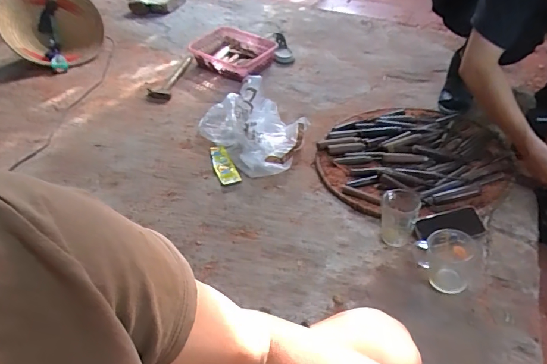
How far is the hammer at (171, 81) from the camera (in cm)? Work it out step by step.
Opposite edges: (147, 95), (192, 58)
Real span across the view ≈ 20.3 cm
Apparent span = √((192 − 147)² + (95 − 58)²) = 58 px
Focal length ≈ 400 px
Depth = focal length × real span / apparent span = 400 × 20.3 / 58 = 140.0 cm
